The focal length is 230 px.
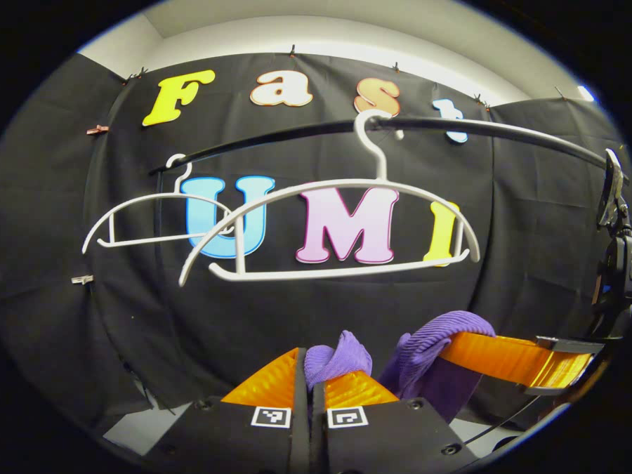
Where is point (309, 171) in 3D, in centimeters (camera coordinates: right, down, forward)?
(-2.1, -25.1, 72.9)

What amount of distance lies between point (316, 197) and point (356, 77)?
0.618m

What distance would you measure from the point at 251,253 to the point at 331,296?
322mm

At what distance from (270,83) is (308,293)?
91.1 cm

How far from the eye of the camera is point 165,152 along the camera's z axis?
633 mm

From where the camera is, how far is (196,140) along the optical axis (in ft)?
2.128

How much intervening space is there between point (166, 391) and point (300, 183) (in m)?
1.352

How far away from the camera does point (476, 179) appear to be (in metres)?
0.773

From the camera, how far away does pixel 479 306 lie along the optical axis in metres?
0.817

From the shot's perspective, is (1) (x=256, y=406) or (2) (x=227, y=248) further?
(2) (x=227, y=248)

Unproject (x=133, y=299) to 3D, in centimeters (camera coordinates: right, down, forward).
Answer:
(-77.3, 29.6, 68.5)

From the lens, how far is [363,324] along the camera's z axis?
29.87 inches

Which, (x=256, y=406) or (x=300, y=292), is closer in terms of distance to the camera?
(x=256, y=406)

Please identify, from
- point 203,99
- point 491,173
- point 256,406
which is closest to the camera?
point 256,406

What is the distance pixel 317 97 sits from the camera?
691 mm

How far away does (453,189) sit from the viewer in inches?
29.94

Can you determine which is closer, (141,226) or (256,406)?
(256,406)

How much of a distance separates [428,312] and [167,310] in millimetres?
938

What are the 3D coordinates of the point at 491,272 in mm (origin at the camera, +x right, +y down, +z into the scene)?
(815, 178, 793)

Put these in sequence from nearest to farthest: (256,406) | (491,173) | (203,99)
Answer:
(256,406), (203,99), (491,173)

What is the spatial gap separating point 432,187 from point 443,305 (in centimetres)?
55.6

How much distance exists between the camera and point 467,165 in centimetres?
75.5

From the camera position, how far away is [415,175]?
0.720 metres
